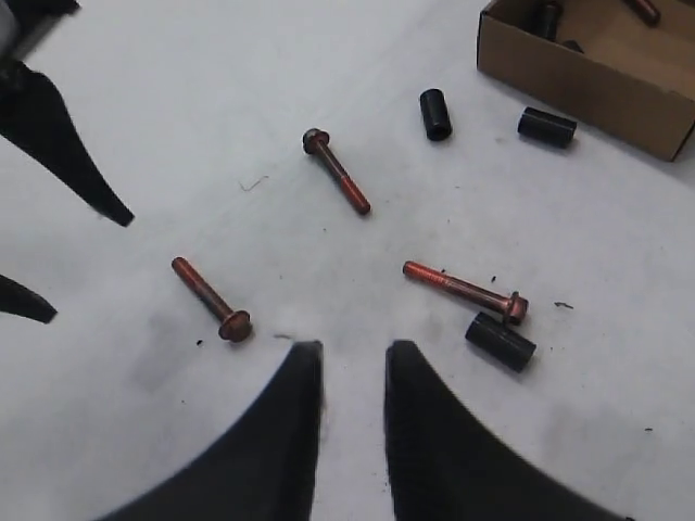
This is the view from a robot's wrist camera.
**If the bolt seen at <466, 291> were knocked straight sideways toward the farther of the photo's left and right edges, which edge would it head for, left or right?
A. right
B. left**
B.

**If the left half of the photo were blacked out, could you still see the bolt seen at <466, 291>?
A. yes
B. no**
A.

